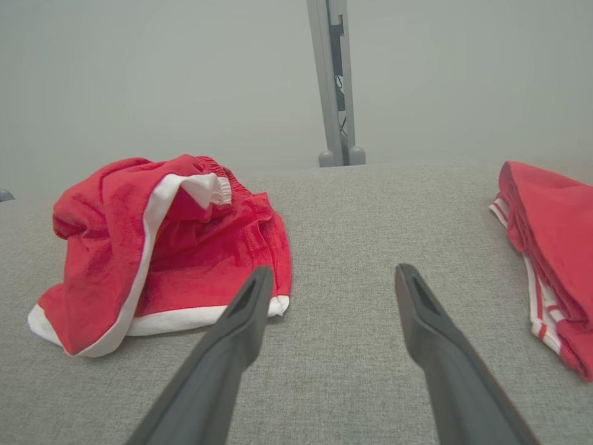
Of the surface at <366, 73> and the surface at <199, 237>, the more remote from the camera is the surface at <366, 73>.
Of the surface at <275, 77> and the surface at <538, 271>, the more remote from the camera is the surface at <275, 77>.
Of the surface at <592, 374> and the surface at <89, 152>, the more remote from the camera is the surface at <89, 152>.
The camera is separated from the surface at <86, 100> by 760 mm.
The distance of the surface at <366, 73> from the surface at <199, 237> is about 547 mm.
